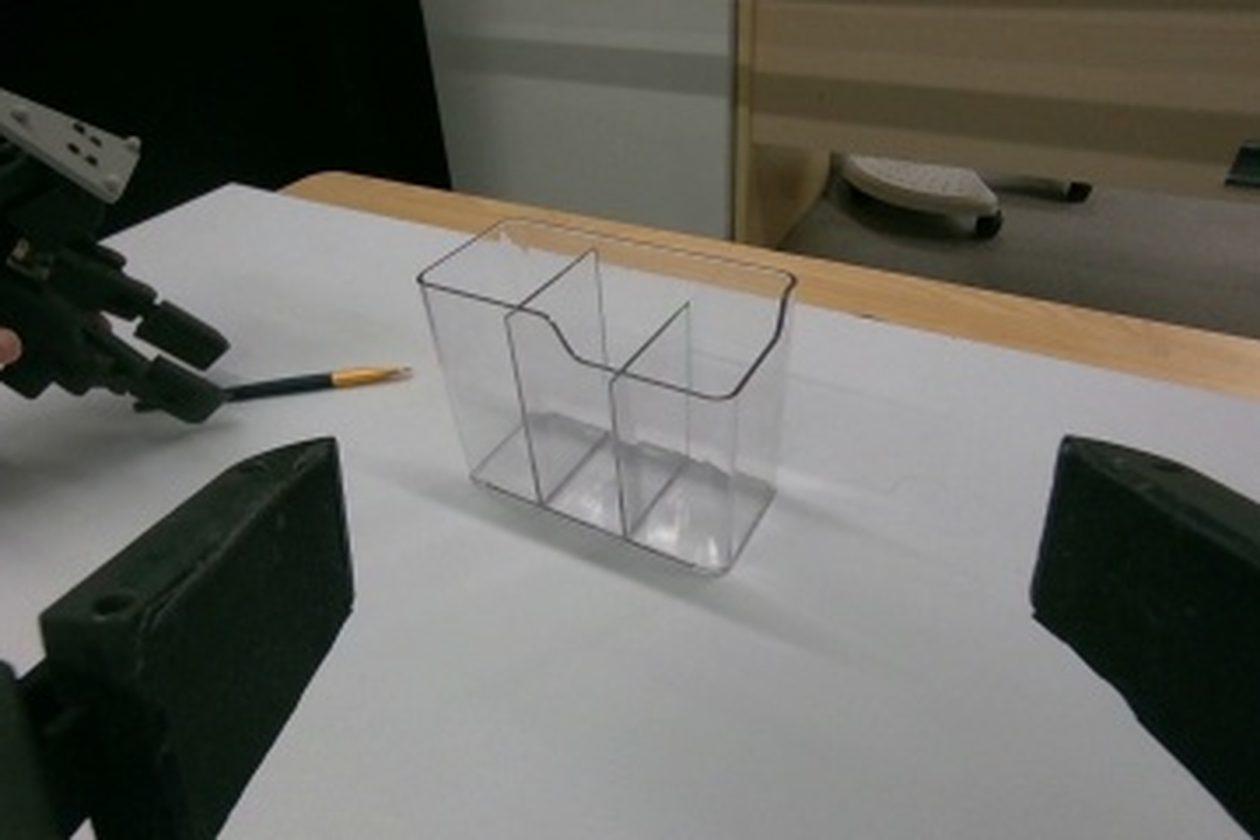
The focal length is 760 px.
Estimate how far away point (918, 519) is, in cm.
30.4
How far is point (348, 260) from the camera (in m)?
0.526
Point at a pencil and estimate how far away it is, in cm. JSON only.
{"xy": [351, 376], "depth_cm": 40.3}
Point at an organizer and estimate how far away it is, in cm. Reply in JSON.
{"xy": [610, 337], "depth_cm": 31.9}
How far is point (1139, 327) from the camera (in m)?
0.432
